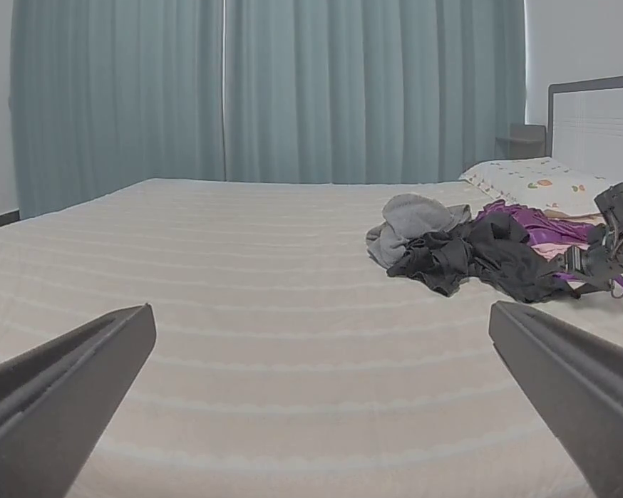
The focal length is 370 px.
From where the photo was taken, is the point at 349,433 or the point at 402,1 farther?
the point at 402,1

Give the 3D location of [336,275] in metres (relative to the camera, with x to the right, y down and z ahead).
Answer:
(0.050, 0.054, 0.762)

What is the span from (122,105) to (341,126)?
4.343 feet

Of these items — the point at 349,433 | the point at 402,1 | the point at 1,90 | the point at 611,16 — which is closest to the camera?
the point at 349,433

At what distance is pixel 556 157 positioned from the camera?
146.6cm

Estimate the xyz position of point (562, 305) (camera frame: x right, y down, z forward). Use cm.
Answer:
(42.7, 12.1, 57.9)

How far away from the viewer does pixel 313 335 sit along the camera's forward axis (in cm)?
57.4

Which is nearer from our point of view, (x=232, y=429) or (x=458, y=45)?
(x=232, y=429)

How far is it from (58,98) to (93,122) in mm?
335

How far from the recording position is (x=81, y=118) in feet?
6.626

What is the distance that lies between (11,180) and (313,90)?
88.54 inches

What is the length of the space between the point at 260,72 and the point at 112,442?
1.846 meters

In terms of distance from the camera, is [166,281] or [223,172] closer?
[166,281]

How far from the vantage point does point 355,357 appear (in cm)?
52.4

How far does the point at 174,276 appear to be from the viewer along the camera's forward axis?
746 mm

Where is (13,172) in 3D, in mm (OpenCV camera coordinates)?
(-2185, -406, 2242)

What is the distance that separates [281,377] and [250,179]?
1665 millimetres

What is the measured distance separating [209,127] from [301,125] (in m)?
0.523

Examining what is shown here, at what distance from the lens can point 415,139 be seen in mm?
1884

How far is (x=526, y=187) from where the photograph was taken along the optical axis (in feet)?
3.534

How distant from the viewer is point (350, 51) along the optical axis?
5.686 feet

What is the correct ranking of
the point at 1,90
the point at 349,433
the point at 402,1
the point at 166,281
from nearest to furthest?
1. the point at 349,433
2. the point at 166,281
3. the point at 402,1
4. the point at 1,90

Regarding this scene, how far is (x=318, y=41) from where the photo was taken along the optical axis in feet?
5.661
